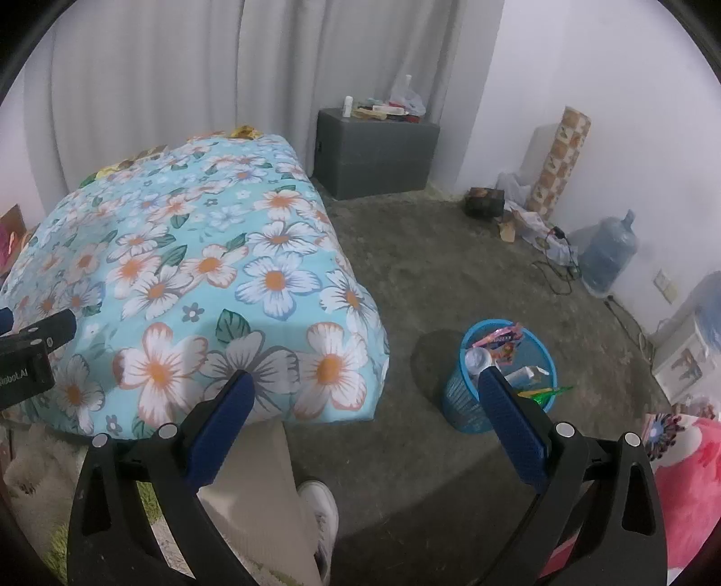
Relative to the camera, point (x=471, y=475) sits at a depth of 57 cm.
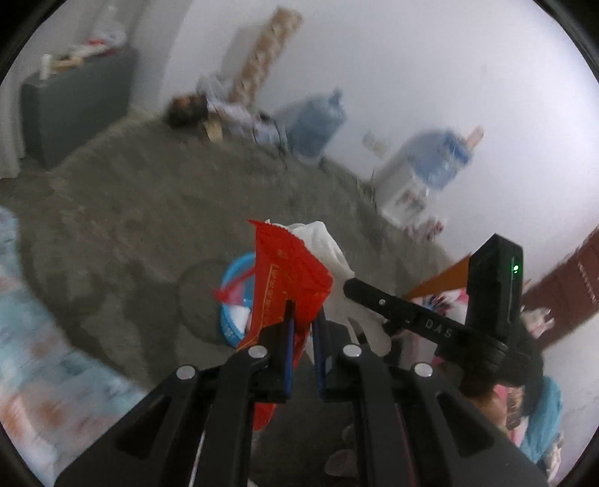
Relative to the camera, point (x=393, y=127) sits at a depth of 124 cm.
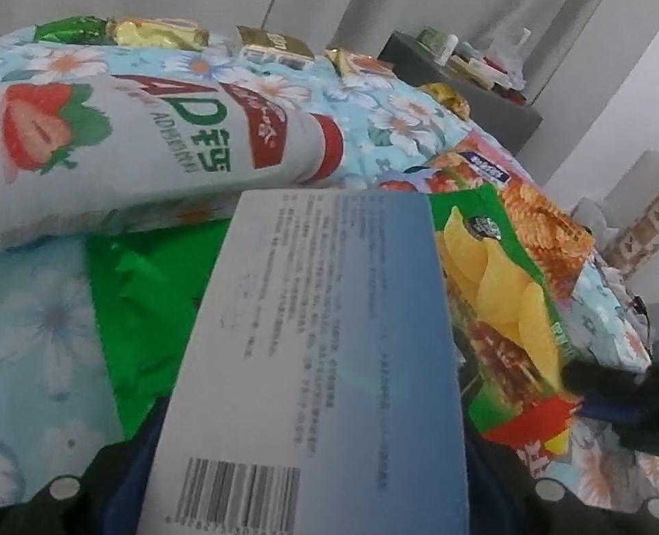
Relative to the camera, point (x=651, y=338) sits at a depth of 138 cm.
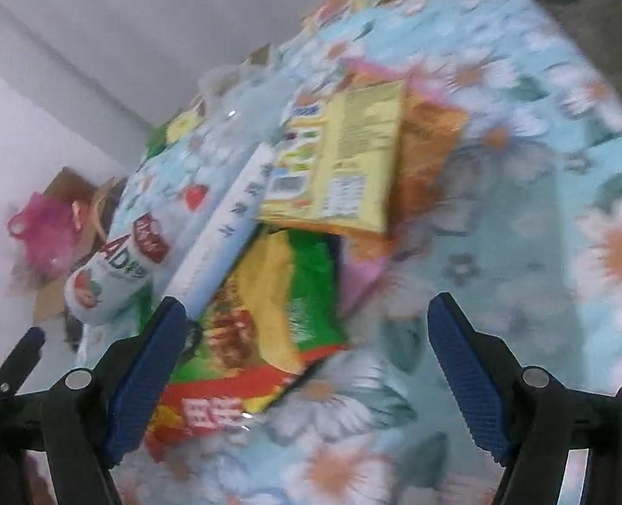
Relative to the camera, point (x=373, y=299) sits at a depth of 22 cm.
